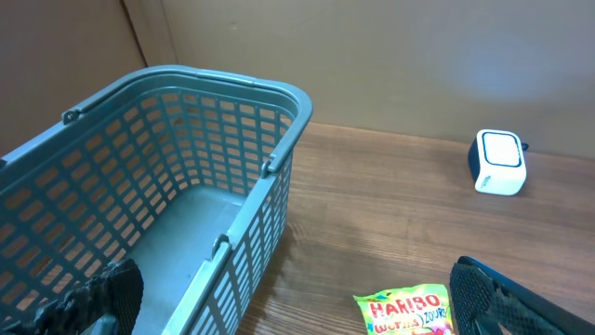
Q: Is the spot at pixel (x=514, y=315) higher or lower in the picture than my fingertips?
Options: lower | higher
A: lower
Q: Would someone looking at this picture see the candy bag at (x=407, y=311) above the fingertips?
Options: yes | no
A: no
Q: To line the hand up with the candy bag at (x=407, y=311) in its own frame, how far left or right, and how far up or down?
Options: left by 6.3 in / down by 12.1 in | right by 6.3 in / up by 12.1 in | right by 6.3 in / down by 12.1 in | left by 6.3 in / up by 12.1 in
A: right by 6.3 in / down by 12.1 in
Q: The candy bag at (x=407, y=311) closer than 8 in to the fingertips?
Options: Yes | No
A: No
